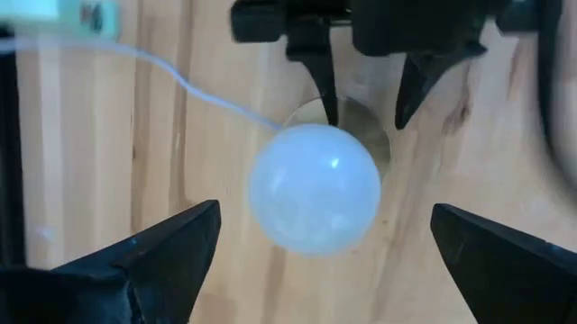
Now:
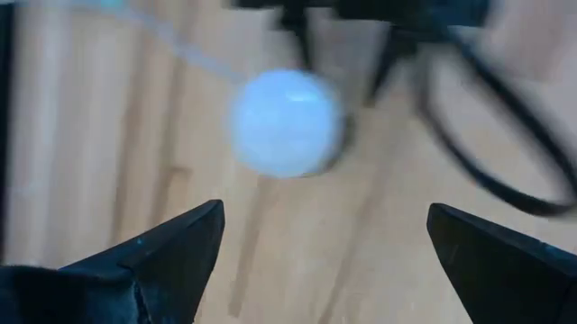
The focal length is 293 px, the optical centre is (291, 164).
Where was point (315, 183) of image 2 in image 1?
hidden
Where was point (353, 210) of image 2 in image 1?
[382, 235]
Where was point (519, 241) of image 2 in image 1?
on the gripper
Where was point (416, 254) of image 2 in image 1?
hidden
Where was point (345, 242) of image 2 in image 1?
[376, 270]
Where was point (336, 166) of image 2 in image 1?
hidden
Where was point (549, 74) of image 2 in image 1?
out of view
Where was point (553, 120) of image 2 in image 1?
out of view
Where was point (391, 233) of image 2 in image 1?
[427, 258]
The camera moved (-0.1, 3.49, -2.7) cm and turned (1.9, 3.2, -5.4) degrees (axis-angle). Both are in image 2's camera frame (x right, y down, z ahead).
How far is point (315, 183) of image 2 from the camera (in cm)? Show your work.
Match in image 1: hidden, so can't triangulate
Estimated depth ~ 30.0 cm
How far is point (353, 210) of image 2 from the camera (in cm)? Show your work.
Match in image 1: (382, 235)
Lens distortion: small
With the camera's turn undone = (382, 235) rotated by (-1.9, -3.2, 5.4) degrees = (358, 252)
Disparity in y = 252 - 210 = 42 px
Pixels from centre = 252 - 164 = 88 px
Depth = (focal length * move down - pixels from centre * move ahead) / disparity = (293 * 3.49 - 88 * (-2.7)) / 42 = (1022.57 - (-237.6)) / 42 = 1260.17 / 42 = 30.0 cm
